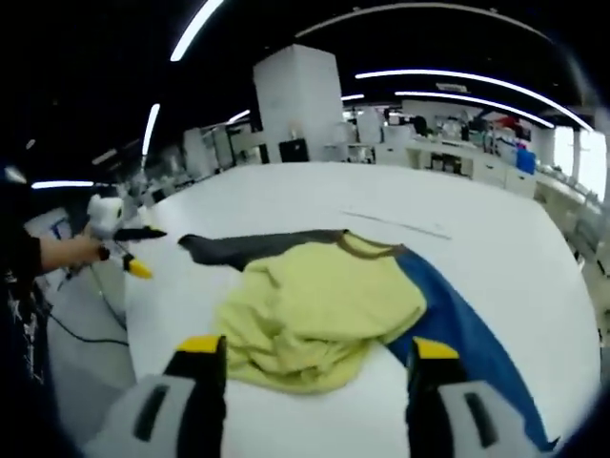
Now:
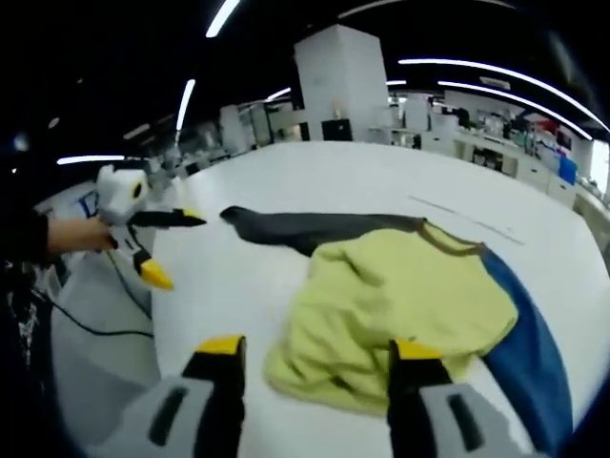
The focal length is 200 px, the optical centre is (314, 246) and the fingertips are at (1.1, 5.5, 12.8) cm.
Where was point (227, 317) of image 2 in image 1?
[181, 324]
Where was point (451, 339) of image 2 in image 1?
[349, 329]
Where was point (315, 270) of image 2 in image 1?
[243, 283]
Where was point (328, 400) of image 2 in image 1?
[249, 378]
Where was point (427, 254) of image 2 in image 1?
[342, 260]
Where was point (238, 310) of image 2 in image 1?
[189, 318]
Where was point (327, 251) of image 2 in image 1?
[254, 267]
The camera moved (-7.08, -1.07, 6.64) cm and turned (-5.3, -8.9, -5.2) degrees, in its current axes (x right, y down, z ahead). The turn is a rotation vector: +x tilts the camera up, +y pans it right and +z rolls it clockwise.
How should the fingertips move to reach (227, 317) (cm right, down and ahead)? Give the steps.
Same point in image 1: (181, 324)
Lens distortion: too large to triangulate
Estimated depth: about 23.1 cm
Right of the camera: about -11.3 cm
Down from the camera: about 9.2 cm
Offset = (right, down, depth) - fingertips = (-11.3, 9.2, 23.1) - (1.1, 5.5, 12.8) = (-12.4, 3.7, 10.3) cm
If I closed now, would that point be between the fingertips? no
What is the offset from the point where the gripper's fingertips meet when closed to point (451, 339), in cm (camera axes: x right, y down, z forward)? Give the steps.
Same point in image 1: (349, 329)
Lens distortion: too large to triangulate
Estimated depth: about 15.4 cm
Right of the camera: about 14.1 cm
Down from the camera: about 9.5 cm
Offset = (right, down, depth) - fingertips = (14.1, 9.5, 15.4) - (1.1, 5.5, 12.8) = (13.0, 4.0, 2.6) cm
If I closed now, would that point be between the fingertips? no
